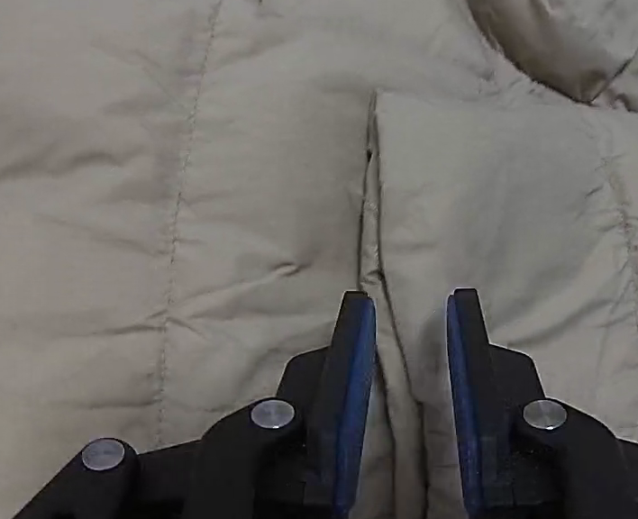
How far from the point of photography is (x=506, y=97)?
212mm

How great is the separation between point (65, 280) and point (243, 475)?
0.091 m

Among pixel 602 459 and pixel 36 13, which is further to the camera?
pixel 36 13

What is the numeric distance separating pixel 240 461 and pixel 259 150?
10.2 centimetres

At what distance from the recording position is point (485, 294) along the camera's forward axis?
0.160 m

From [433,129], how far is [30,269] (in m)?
0.128

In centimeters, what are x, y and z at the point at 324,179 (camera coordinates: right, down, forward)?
(0.2, -2.3, 16.2)

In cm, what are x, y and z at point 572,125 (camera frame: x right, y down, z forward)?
(9.7, -5.0, 19.4)

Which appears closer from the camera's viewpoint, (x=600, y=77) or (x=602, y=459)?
(x=602, y=459)

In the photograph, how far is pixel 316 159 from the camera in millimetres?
162

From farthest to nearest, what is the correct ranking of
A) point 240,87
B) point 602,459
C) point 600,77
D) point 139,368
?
1. point 600,77
2. point 240,87
3. point 139,368
4. point 602,459

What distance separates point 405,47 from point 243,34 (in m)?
0.063

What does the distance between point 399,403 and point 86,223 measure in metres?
0.096

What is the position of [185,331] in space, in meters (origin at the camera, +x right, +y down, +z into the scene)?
(-0.035, 0.019, 0.141)

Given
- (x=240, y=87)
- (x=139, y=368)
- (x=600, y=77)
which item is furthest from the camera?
(x=600, y=77)

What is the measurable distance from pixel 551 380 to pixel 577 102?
130 mm

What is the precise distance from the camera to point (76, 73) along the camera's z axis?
0.150 metres

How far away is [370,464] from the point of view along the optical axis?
0.470 feet

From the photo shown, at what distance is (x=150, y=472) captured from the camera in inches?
3.12

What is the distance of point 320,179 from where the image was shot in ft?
0.529

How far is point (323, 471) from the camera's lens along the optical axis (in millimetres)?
76

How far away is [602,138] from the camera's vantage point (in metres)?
0.195

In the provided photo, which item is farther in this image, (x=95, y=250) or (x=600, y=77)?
(x=600, y=77)
